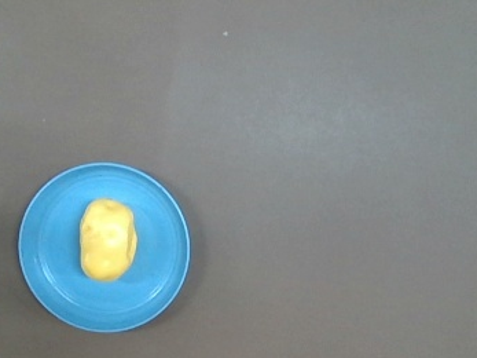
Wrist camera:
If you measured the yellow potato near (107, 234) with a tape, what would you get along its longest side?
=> It's 3.6 in long.
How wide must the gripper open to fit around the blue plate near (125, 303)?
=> Just about 7.7 in.
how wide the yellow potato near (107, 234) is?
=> Maybe 2.4 in.
